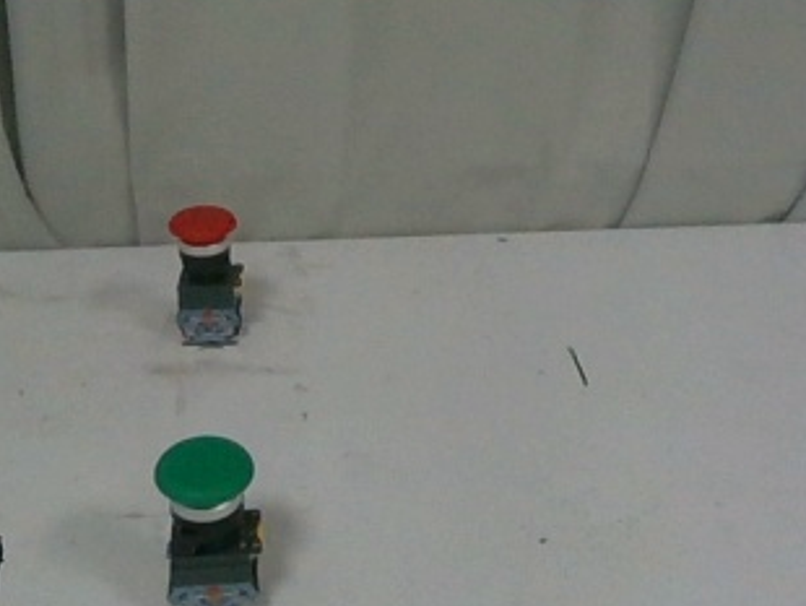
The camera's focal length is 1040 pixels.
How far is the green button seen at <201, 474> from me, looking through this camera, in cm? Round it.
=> Roughly 40 centimeters from the viewpoint.
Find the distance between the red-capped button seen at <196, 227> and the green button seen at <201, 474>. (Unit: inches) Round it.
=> I'd say 8 inches.
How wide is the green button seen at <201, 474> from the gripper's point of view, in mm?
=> The green button seen at <201, 474>: about 38 millimeters.
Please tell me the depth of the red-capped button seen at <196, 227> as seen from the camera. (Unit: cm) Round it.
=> The camera is 58 centimeters from the red-capped button seen at <196, 227>.
